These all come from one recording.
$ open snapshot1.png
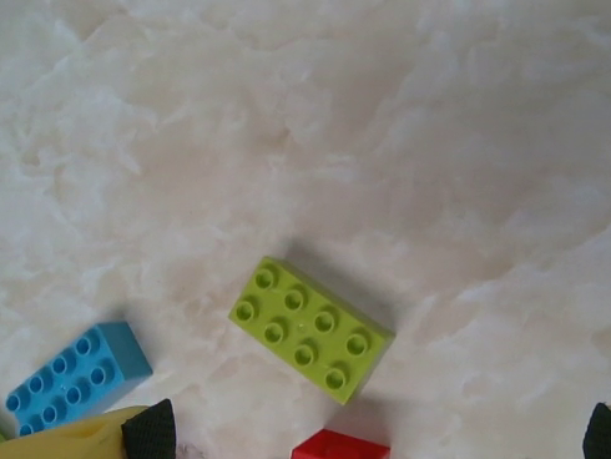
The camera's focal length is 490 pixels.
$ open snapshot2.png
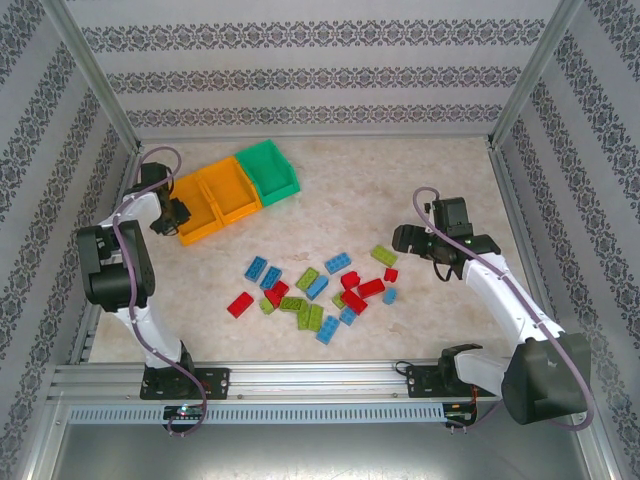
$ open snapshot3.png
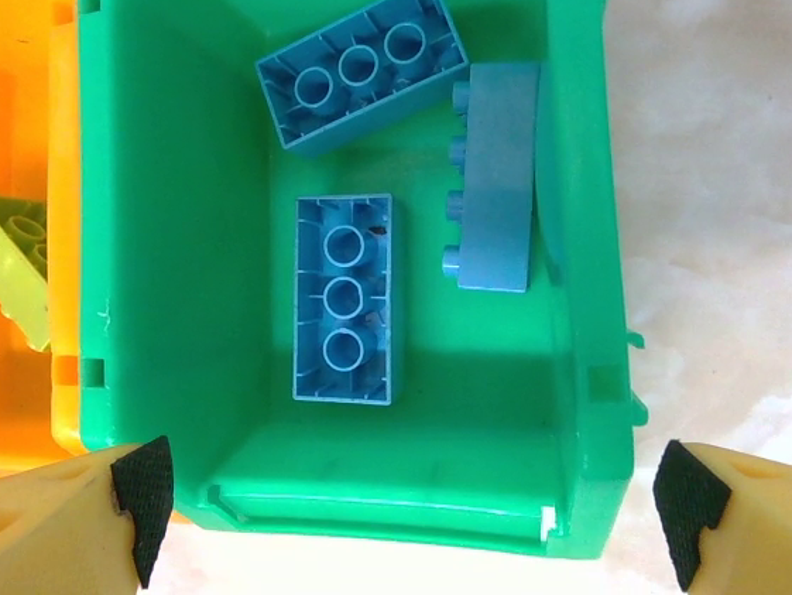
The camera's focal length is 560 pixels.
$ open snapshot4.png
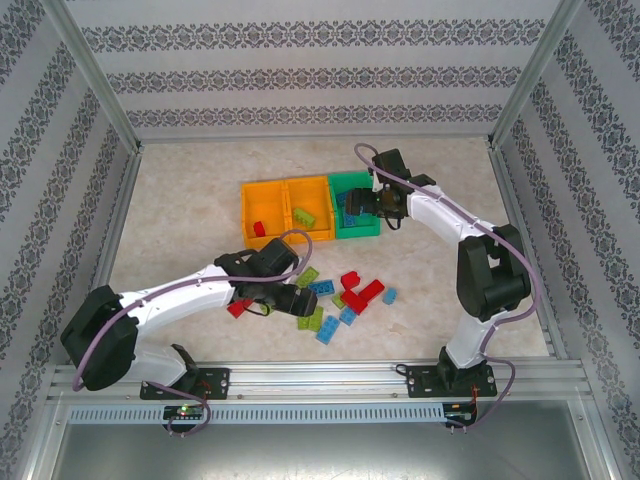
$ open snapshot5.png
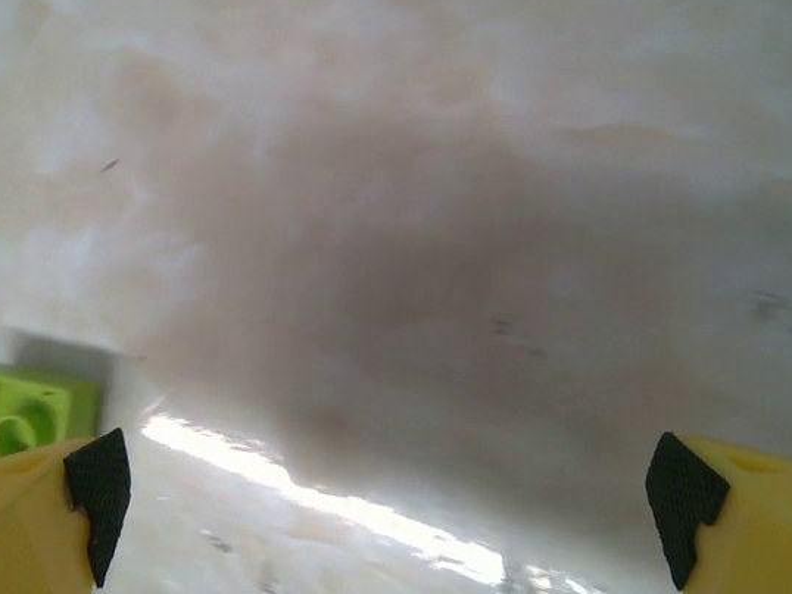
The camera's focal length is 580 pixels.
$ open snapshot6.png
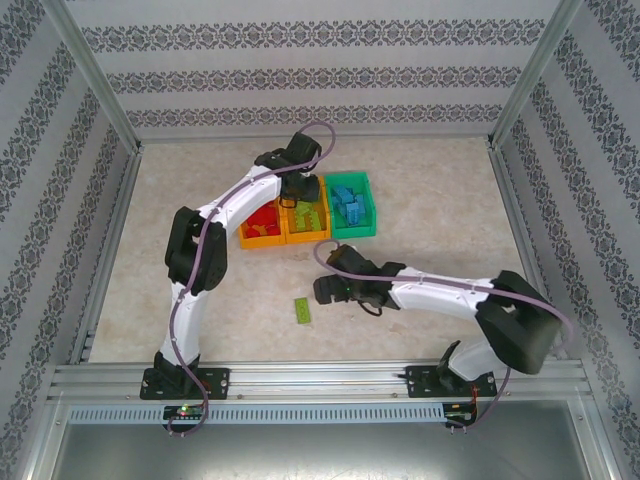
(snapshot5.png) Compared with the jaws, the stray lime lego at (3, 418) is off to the left.
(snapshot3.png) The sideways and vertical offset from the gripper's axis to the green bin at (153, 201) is 2.6 inches left and 1.0 inches up.
